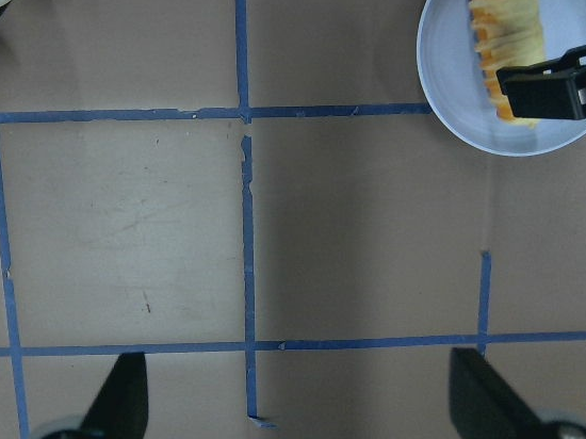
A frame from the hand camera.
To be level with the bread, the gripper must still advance 285 millimetres.
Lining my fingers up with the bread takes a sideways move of 198 millimetres right.
